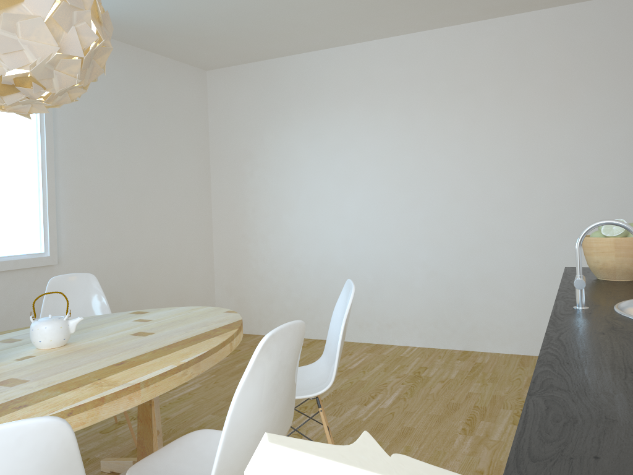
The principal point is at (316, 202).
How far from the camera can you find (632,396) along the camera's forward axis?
73 cm

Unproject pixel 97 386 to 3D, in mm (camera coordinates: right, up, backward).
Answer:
(-636, -535, -1593)

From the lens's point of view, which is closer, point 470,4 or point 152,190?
point 470,4

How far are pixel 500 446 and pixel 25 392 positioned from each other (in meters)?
2.21

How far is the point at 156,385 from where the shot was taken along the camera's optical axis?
169 centimetres

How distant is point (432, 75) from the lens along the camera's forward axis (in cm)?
464

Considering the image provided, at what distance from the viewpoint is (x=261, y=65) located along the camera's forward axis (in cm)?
539

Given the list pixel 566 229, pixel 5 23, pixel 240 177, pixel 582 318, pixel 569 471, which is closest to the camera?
pixel 569 471

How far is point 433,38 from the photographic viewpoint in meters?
4.64

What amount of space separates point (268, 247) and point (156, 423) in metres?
2.99

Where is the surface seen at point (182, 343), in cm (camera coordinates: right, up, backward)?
(-51, -54, -209)

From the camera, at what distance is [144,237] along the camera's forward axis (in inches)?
188

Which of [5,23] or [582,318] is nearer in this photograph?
[582,318]

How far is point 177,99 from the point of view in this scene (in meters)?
5.25

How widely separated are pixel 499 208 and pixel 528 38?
1351 mm

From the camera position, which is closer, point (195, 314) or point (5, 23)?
point (5, 23)

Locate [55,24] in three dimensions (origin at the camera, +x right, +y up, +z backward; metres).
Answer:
(-0.82, 0.56, -1.73)

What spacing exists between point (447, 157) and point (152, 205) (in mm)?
2618

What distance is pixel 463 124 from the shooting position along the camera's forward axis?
453cm

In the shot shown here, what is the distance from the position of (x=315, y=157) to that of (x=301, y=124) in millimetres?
347

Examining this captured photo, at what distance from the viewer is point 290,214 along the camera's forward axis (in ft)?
17.3

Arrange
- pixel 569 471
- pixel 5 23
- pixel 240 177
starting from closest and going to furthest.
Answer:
pixel 569 471 → pixel 5 23 → pixel 240 177

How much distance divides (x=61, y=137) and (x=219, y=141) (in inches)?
70.8
